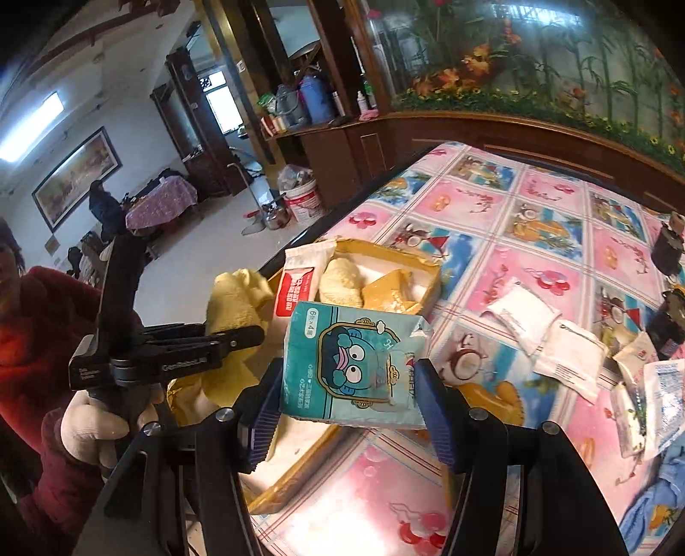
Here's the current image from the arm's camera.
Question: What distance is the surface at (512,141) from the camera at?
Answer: 35.3 inches

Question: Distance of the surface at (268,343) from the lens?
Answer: 10.4 inches

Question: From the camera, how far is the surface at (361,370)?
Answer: 4.3 inches

